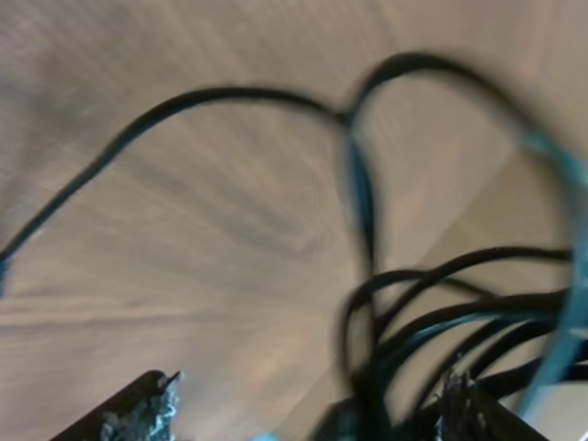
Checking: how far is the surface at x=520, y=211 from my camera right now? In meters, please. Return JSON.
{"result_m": 0.926}
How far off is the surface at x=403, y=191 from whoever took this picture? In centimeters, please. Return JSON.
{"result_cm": 59.1}
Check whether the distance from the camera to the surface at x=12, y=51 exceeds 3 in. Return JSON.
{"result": true}
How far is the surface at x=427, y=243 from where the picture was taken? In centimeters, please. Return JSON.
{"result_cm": 89.4}
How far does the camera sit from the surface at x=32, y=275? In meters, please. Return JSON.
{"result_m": 0.245}
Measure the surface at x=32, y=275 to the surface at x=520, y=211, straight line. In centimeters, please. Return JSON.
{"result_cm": 90.9}
